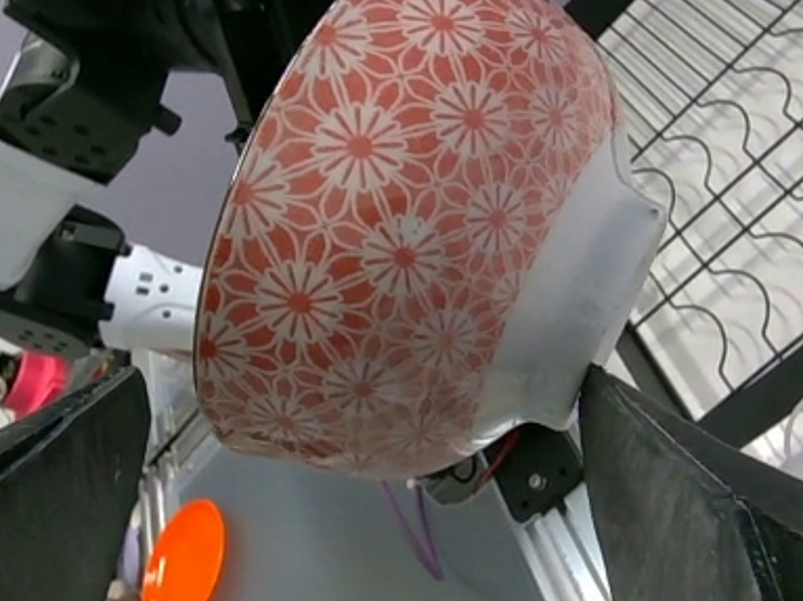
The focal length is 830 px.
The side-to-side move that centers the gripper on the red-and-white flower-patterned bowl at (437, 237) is 1.2 cm right.
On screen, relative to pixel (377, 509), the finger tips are higher.
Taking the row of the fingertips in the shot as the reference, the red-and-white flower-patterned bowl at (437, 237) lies above it.
